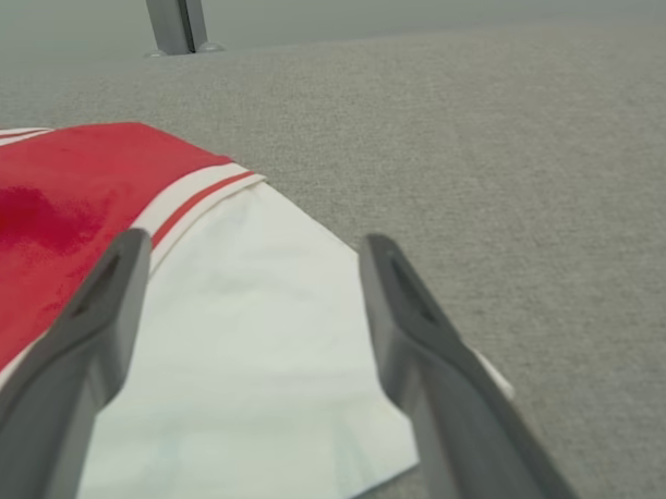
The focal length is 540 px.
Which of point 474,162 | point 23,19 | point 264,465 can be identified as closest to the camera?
point 264,465

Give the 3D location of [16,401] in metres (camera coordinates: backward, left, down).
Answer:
(-0.065, 0.041, 0.020)

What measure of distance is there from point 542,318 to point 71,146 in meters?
0.181

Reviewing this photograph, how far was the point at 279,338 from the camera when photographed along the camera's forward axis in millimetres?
167

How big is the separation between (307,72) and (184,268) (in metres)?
0.183

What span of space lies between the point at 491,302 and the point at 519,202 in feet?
0.180

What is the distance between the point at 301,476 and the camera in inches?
5.54

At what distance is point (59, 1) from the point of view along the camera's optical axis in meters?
0.567

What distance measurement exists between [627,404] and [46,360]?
0.154 m

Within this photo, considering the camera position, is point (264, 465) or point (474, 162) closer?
point (264, 465)

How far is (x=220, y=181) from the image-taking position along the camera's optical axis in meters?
0.201

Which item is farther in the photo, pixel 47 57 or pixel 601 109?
pixel 47 57

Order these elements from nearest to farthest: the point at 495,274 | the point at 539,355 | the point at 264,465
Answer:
the point at 264,465 → the point at 539,355 → the point at 495,274

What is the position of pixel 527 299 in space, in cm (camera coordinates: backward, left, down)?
(-18.6, -6.3, 1.6)

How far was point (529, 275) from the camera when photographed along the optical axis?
0.193m

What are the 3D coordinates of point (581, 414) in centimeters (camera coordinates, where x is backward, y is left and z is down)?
(-15.9, -6.8, 4.5)

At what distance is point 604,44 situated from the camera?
13.29 inches

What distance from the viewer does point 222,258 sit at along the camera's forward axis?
18.4 centimetres

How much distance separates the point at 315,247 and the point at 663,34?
0.297 m

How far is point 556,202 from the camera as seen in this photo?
220mm

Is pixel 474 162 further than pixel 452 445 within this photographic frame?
Yes

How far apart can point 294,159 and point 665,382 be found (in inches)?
6.16

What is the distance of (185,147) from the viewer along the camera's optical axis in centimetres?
22.1
